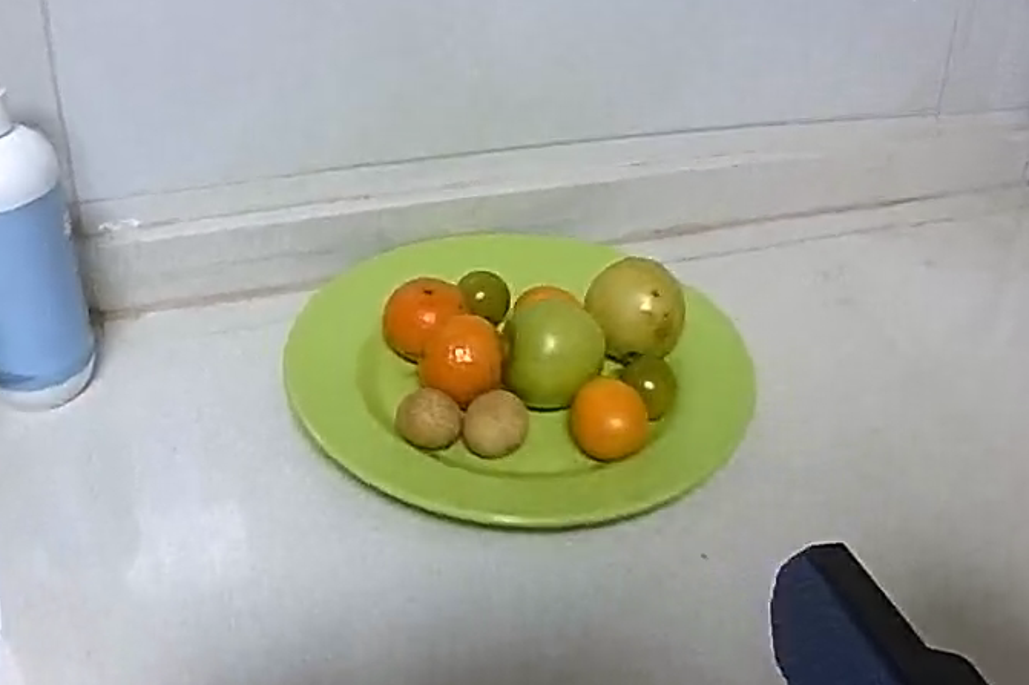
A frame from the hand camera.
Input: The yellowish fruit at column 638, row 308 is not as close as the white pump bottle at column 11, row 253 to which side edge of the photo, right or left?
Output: Left.
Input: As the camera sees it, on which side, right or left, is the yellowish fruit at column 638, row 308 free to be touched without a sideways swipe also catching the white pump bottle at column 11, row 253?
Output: Right.
